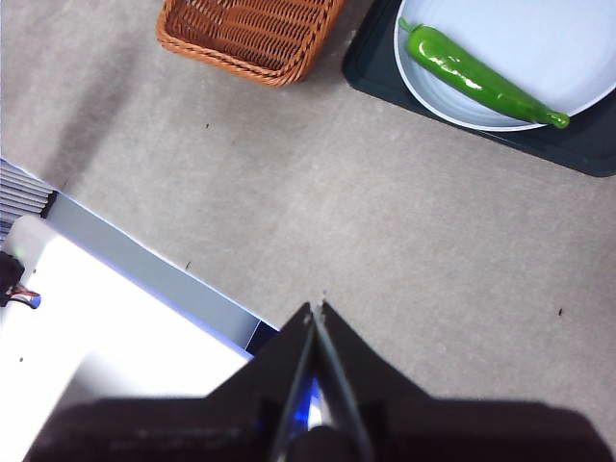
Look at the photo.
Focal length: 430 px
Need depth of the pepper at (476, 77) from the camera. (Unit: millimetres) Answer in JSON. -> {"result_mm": 364}
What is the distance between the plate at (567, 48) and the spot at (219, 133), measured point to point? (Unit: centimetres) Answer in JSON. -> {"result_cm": 34.0}
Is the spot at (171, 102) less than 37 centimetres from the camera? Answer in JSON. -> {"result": false}
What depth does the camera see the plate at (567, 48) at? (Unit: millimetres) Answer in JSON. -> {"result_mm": 362}
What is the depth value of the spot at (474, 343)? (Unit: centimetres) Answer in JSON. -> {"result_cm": 35.0}
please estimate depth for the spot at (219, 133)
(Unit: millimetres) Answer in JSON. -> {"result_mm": 482}
